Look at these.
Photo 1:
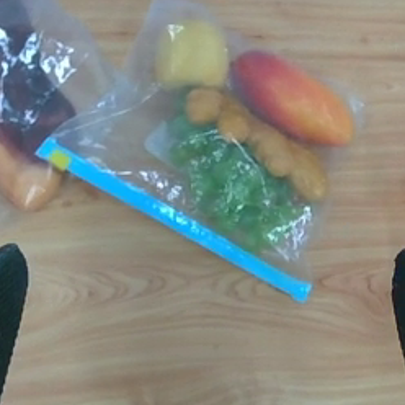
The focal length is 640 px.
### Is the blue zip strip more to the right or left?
Left.

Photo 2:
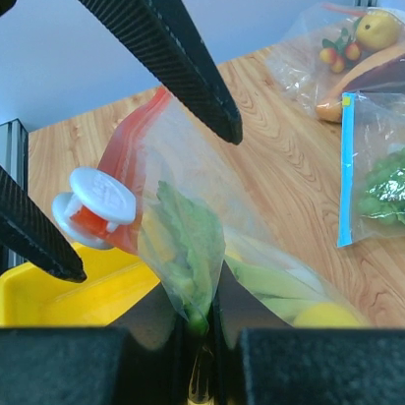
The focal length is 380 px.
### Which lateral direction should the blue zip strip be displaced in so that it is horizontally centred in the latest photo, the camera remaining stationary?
Left.

